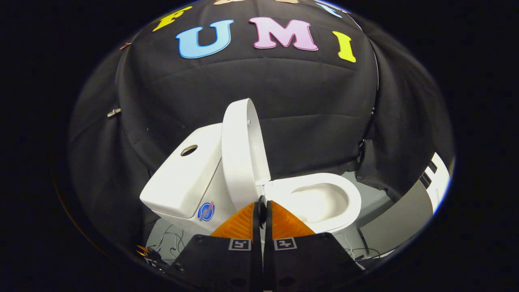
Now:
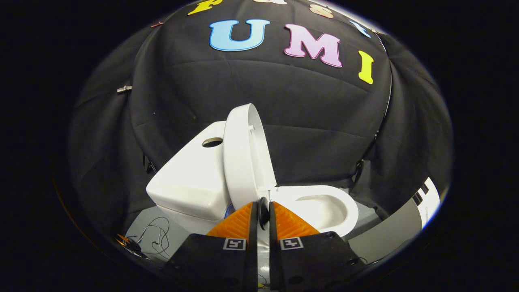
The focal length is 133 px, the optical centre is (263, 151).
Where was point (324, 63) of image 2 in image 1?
[298, 49]
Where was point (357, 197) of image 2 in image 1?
[364, 180]
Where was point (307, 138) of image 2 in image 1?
[299, 127]
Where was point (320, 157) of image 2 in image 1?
[317, 144]
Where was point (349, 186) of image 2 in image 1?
[354, 168]
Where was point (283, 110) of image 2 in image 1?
[266, 104]
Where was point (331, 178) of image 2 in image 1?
[335, 162]
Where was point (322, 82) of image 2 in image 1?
[301, 68]
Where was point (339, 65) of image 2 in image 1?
[315, 48]
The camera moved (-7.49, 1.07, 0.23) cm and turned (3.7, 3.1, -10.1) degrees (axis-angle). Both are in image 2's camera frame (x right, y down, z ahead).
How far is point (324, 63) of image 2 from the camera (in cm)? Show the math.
Same point in image 1: (298, 49)
Lens distortion: too large to triangulate
Estimated depth ≈ 50.8 cm
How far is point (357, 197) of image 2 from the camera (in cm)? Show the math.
Same point in image 1: (364, 180)
Lens distortion: too large to triangulate
Estimated depth ≈ 96.0 cm
